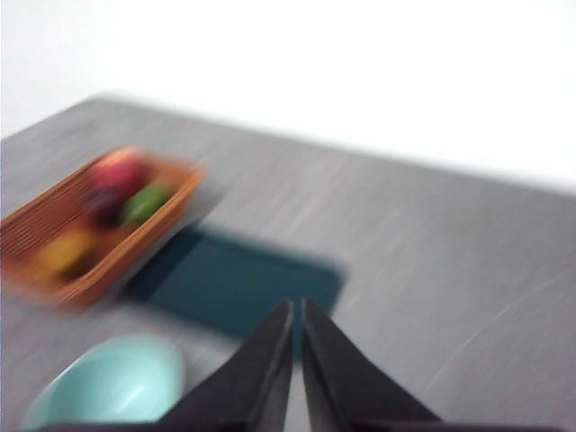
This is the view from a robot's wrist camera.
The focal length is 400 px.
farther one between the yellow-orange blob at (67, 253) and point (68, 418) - The yellow-orange blob at (67, 253)
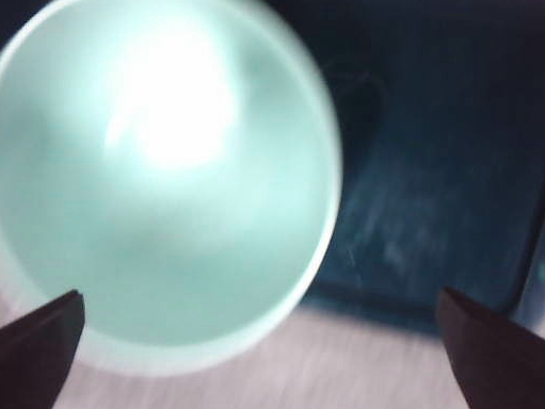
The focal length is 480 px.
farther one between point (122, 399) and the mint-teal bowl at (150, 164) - Point (122, 399)
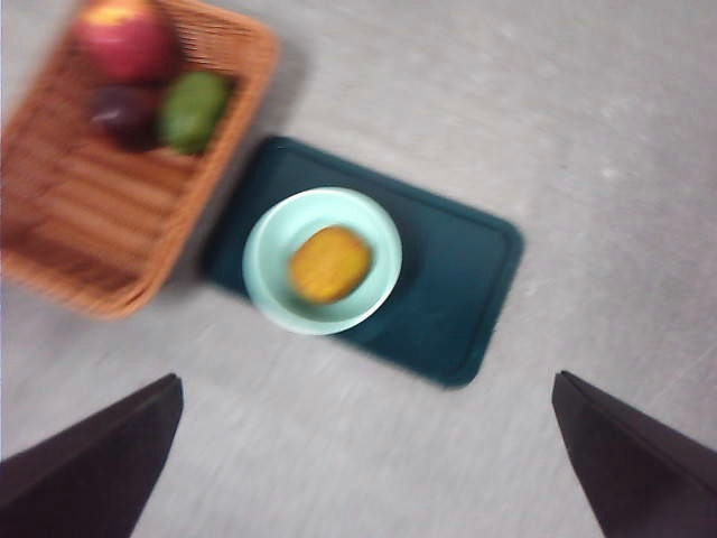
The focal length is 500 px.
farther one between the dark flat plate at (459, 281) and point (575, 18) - Point (575, 18)
